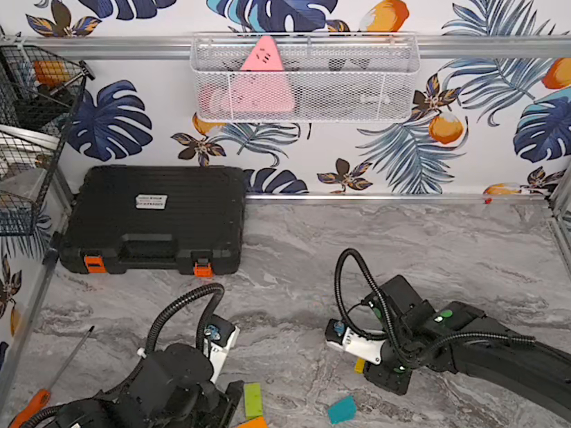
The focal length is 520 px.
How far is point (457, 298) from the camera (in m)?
1.063
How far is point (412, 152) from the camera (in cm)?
118.3
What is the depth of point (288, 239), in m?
1.166
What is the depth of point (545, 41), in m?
0.959
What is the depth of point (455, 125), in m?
1.124
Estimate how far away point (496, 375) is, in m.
0.576
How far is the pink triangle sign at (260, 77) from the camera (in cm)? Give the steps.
Edges: (260, 42), (260, 112)
Physical span ≈ 11.9 cm
Span in the image = 112 − 42 = 70 px
Depth = focal length × physical span / span in the image = 520 × 11.9 / 70 = 88.4 cm
